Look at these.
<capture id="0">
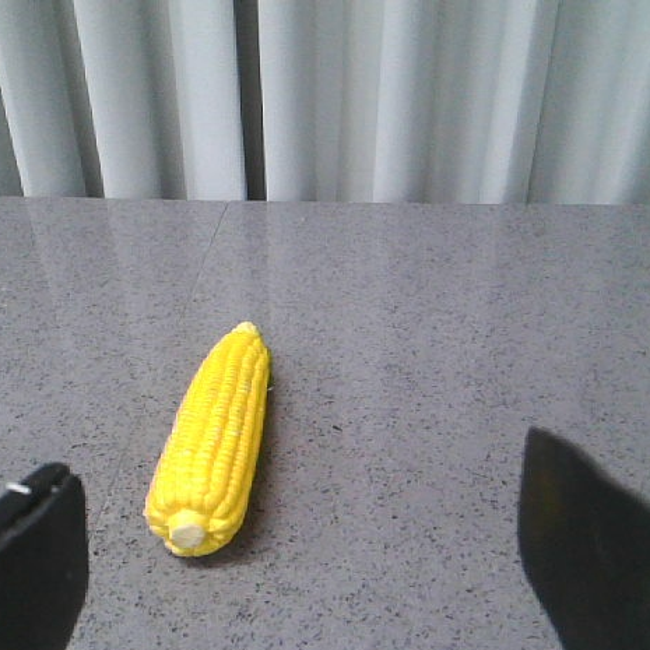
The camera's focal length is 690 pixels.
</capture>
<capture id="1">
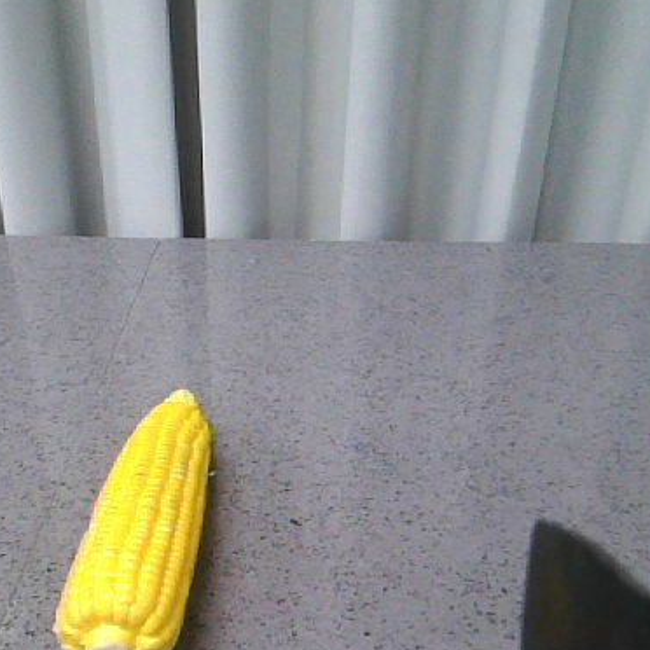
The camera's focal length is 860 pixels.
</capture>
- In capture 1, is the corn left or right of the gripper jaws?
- left
